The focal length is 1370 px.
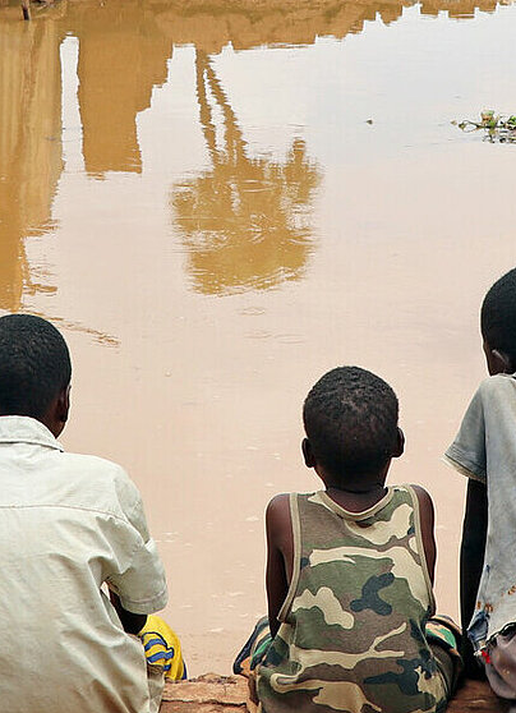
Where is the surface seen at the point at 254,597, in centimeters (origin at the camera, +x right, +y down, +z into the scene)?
(-1, 66, 381)

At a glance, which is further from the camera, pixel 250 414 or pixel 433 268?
pixel 433 268

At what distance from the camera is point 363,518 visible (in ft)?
8.67

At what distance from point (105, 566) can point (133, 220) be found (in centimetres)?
431

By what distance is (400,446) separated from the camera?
8.88ft

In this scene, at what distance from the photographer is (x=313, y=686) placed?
102 inches

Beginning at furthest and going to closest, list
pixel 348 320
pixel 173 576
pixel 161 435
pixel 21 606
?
pixel 348 320
pixel 161 435
pixel 173 576
pixel 21 606

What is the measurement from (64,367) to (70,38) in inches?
329

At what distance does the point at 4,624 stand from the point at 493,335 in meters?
1.12

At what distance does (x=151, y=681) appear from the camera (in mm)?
2813

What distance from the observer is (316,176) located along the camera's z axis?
7428mm

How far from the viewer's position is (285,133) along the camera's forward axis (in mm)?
8233

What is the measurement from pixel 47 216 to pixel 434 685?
182 inches

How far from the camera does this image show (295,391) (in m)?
4.92

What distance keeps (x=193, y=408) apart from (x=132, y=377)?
35 centimetres

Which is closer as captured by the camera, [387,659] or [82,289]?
[387,659]

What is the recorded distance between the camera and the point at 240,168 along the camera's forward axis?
7587 mm

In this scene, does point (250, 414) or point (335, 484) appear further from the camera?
point (250, 414)

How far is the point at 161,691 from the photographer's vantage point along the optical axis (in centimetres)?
283

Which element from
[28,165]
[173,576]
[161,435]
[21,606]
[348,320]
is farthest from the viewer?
[28,165]

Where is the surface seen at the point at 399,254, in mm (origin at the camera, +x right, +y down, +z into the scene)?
(652, -469, 6280)

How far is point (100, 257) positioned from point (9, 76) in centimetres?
376

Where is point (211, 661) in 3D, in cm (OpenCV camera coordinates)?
(-12, 79, 359)
